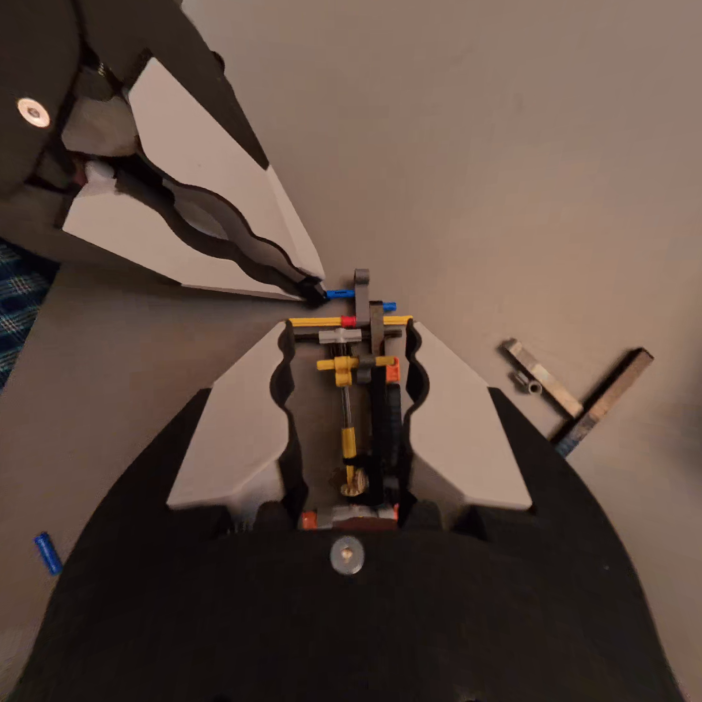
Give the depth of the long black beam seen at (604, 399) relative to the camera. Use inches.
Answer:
It's roughly 6.4 inches from the lens.
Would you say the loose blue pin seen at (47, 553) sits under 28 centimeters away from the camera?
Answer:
yes
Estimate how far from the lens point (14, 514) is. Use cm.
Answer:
Point (14, 514) sits about 16.9 centimeters away.
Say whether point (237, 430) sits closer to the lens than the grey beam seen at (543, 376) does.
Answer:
yes
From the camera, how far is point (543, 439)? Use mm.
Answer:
The depth is 75 millimeters.
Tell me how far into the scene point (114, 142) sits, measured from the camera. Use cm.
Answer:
Point (114, 142) sits about 10.9 centimeters away.
